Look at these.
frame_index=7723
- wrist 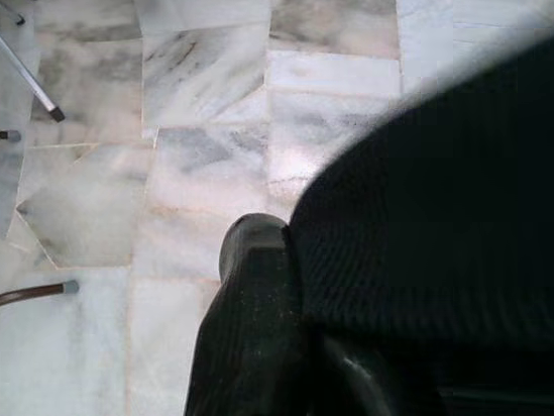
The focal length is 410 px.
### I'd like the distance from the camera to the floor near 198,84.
961 mm, roughly.

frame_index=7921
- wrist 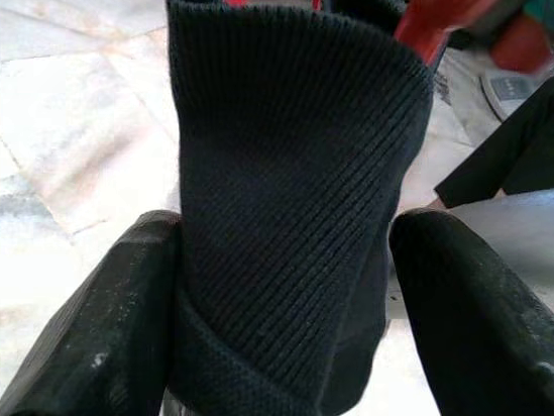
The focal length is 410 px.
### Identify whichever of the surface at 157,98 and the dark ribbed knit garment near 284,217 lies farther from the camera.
The surface at 157,98, by depth.

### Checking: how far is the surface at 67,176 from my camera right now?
Roughly 849 mm.

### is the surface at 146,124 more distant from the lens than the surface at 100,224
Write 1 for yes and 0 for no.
1

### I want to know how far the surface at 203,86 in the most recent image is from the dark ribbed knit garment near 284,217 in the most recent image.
Looks like 26 mm.

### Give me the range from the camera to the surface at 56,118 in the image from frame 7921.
Estimated at 910 mm.

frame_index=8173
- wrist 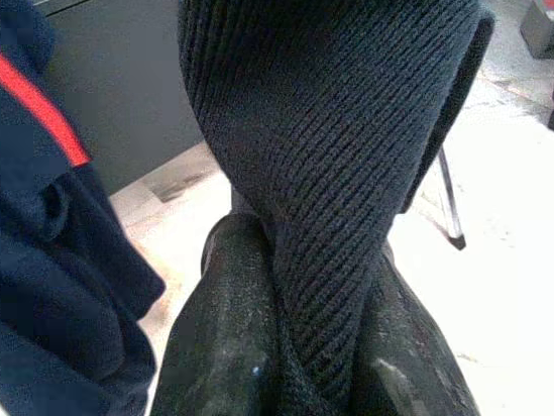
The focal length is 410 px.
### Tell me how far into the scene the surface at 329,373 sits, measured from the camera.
Close to 56 mm.

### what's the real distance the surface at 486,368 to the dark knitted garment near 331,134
795 mm

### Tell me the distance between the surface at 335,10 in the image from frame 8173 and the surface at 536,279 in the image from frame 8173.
Somewhere around 908 mm.

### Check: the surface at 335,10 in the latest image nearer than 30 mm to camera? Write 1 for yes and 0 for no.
0

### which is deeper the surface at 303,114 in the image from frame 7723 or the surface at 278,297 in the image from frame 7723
The surface at 303,114 in the image from frame 7723 is the farther one.

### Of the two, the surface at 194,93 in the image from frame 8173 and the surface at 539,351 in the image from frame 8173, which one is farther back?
Farther: the surface at 539,351 in the image from frame 8173

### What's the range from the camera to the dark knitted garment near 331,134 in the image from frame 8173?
It's about 60 mm away.

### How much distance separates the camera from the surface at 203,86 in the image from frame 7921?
Looks like 69 mm.

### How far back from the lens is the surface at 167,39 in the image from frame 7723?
Close to 1042 mm.

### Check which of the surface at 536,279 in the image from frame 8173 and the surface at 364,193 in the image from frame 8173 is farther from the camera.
It's the surface at 536,279 in the image from frame 8173.

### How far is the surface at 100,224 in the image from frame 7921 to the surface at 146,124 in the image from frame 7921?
Around 284 mm.

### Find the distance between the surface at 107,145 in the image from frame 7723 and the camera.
The surface at 107,145 in the image from frame 7723 sits about 924 mm away.

